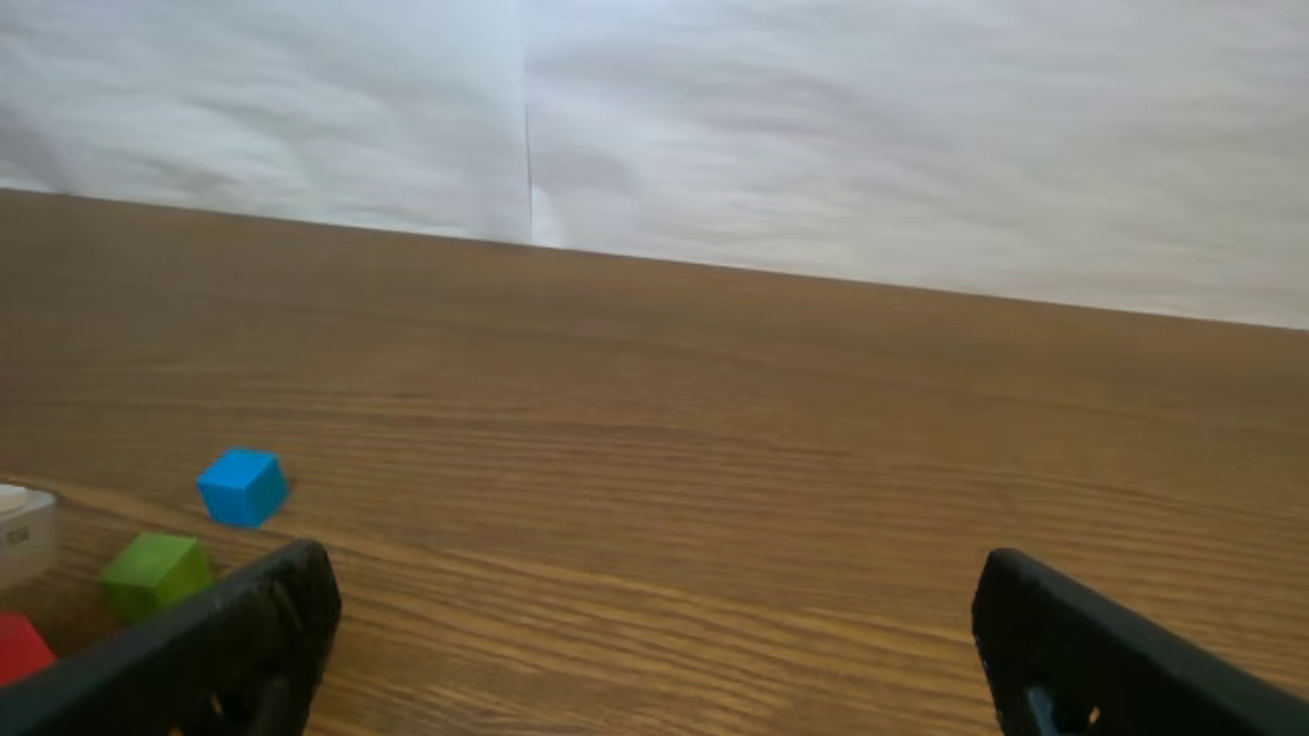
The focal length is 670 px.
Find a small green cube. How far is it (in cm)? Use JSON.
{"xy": [156, 571], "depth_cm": 27.1}
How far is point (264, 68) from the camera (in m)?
0.615
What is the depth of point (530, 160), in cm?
61.4
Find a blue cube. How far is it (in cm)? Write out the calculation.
Pixel: (242, 483)
Opposite edges: (214, 518), (274, 458)
Span in the image = sqrt((274 - 214)^2 + (518 - 458)^2) = 85 px
Physical span ≈ 4.1 cm
Depth = focal length * physical span / span in the image = 670 * 4.1 / 85 = 32.3 cm
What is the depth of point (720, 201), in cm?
60.2
